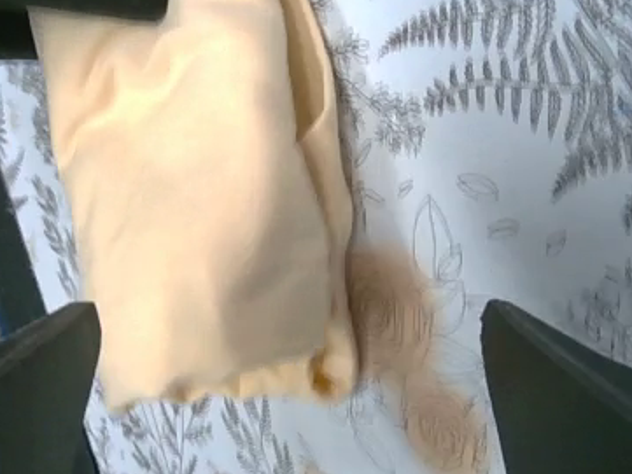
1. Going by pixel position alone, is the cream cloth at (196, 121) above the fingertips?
yes
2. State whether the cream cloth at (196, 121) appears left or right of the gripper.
left
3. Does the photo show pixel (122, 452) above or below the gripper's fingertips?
below
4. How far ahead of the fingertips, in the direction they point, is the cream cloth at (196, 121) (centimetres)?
about 7.7 centimetres
